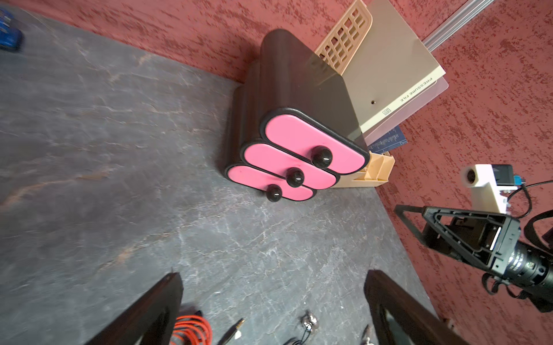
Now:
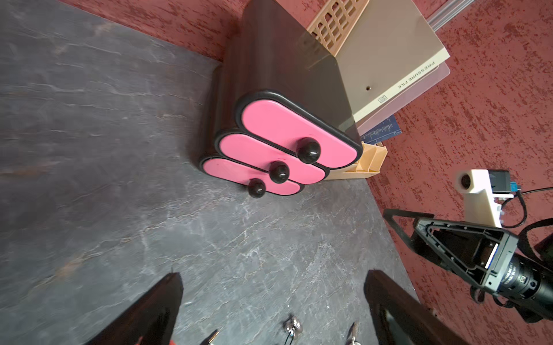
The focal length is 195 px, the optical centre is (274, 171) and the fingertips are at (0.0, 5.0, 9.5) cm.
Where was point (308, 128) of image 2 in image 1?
[321, 137]
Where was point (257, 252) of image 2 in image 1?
[275, 252]
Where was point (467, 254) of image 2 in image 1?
[473, 239]
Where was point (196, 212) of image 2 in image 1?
[222, 213]
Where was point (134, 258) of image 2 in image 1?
[173, 251]
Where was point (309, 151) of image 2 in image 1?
[322, 157]
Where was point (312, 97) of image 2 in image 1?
[323, 111]
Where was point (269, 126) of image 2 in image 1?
[287, 137]
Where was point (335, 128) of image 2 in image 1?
[344, 137]
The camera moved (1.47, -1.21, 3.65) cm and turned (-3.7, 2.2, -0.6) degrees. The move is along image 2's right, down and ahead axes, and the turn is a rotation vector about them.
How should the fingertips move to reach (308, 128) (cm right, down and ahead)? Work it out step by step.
Match in image 1: (321, 137)
Lens distortion: small
Corrected for the turn = (321, 137) rotated by (3.7, -2.2, 0.6) degrees = (314, 125)
Shift in x = 314 − 308 = 6 px, too small to triangulate
Depth ≈ 23.1 cm
Right of the camera ≈ 4.1 cm
Down from the camera ≈ -4.8 cm
Offset = (right, down, depth) − fingertips = (4.1, -4.8, 23.1) − (0.0, 5.0, 9.5) = (4.1, -9.8, 13.6) cm
Between the fingers? no
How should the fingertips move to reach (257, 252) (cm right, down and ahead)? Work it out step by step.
Match in image 1: (275, 252)
Lens distortion: small, but non-square pixels can throw off triangulation
Depth ≈ 31.4 cm
Right of the camera ≈ -2.7 cm
Down from the camera ≈ 12.3 cm
Offset = (right, down, depth) − fingertips = (-2.7, 12.3, 31.4) − (0.0, 5.0, 9.5) = (-2.7, 7.3, 21.9) cm
Between the fingers? no
